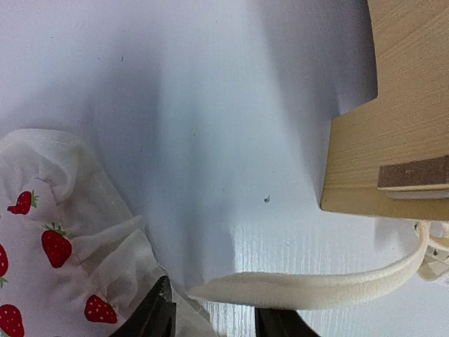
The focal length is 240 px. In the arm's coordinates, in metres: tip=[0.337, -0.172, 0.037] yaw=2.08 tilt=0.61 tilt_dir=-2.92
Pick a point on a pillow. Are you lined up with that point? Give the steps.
Pillow: at (56, 239)
Where the gripper would land if lowered vertically: (205, 267)
Offset right in the picture ≈ -0.073 m
Offset up in the picture ≈ 0.018 m
Picture right, in the arm's axes = (cos(yaw), sin(yaw)) = (cos(2.08), sin(2.08)) = (-0.487, 0.873)
Picture up, in the arm's axes = (-sin(yaw), cos(yaw)) = (-0.873, -0.487)
Move = offset right × picture right + offset up × picture up = -0.073 × (-0.487, 0.873) + 0.018 × (-0.873, -0.487) = (0.020, -0.072) m
Goal = tip + move = (0.337, -0.172) + (0.020, -0.072) = (0.357, -0.244) m
Distance to move = √(0.020² + (-0.072)²) = 0.075 m
Lined up (within 0.02 m)? 0.075 ≥ 0.02, so no
